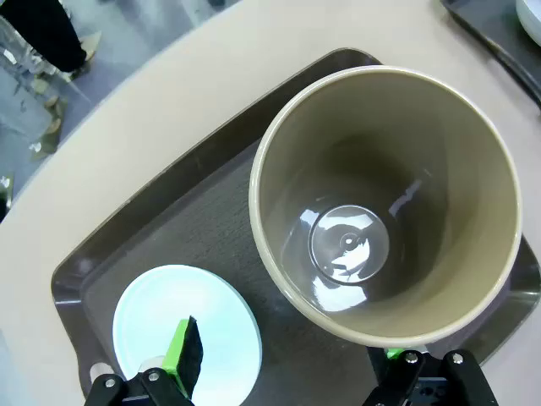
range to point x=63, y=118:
149 centimeters
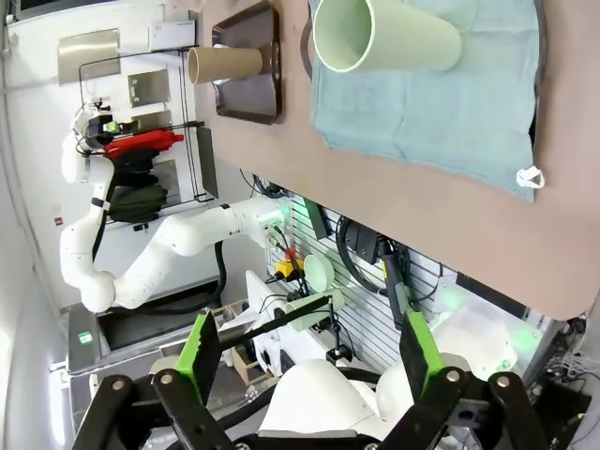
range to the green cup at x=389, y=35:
25 centimeters
